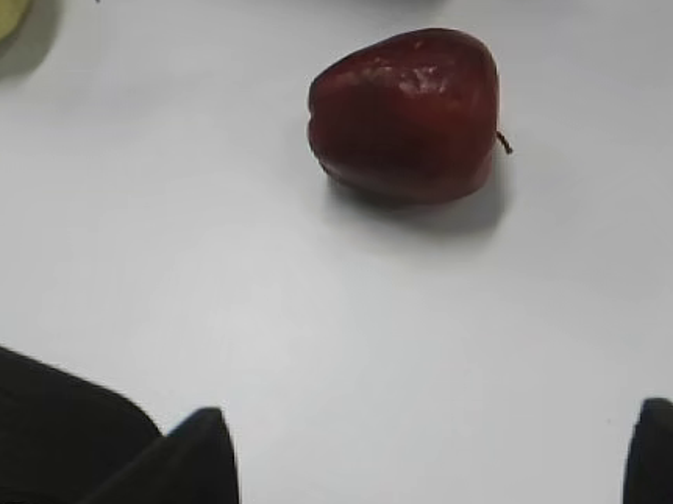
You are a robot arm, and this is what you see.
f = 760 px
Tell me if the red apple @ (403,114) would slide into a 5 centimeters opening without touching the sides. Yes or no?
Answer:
no
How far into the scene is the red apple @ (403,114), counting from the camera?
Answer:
29.5 centimeters
